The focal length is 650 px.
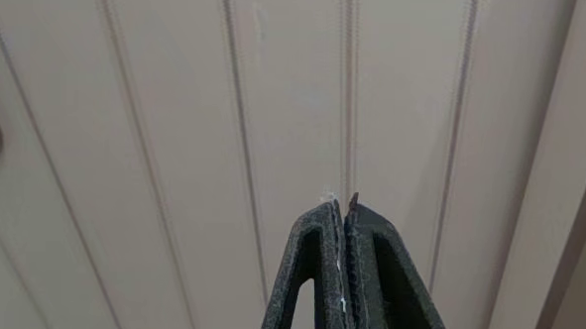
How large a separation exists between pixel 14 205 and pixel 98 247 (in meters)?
0.111

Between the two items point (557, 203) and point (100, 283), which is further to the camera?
point (100, 283)

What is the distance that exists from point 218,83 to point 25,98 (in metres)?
0.200

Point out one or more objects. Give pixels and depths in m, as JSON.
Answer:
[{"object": "panelled wall", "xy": [146, 131], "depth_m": 0.693}]

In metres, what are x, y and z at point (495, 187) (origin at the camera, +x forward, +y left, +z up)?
(0.737, -0.230, -0.028)

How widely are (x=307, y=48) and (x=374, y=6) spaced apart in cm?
7.3

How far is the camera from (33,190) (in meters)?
0.744

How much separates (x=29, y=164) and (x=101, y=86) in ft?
0.472

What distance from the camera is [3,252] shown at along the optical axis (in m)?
0.808

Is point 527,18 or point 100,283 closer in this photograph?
point 527,18

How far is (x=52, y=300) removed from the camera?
86.9 cm

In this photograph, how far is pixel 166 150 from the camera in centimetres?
70.8

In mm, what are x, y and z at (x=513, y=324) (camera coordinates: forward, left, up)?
(752, -262, -191)

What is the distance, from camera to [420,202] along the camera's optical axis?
2.466 feet

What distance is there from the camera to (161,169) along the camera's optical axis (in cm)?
72.6

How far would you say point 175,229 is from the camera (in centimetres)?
78.5

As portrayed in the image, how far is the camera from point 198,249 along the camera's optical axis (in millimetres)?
808
